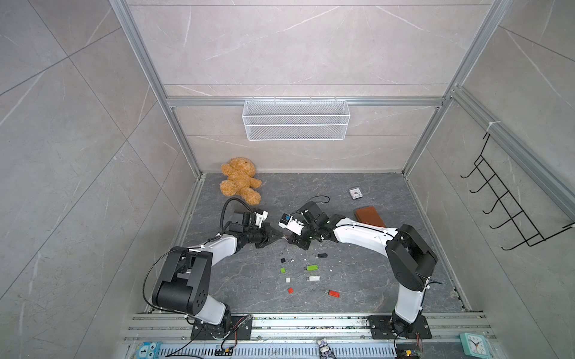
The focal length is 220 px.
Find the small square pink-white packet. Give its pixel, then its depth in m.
(356, 193), 1.112 m
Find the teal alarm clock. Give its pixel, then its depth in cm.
(474, 345), 70.2 cm
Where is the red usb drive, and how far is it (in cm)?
(330, 292), 82.6 cm
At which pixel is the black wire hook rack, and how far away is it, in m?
(503, 197), 0.695 m
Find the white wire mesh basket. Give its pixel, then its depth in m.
(260, 124), 0.953 m
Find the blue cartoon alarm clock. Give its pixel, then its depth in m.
(145, 350), 0.696 m
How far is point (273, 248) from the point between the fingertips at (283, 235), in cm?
10.1
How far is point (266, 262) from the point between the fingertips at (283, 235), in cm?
14.1
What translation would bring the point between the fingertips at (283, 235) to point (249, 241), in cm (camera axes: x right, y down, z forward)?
-12.3, 0.6, -7.8
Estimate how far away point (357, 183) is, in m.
1.186
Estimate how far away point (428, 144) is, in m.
1.087
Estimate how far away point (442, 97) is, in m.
0.936
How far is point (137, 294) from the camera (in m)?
0.776
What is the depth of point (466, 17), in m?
0.732
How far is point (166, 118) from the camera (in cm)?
96.8
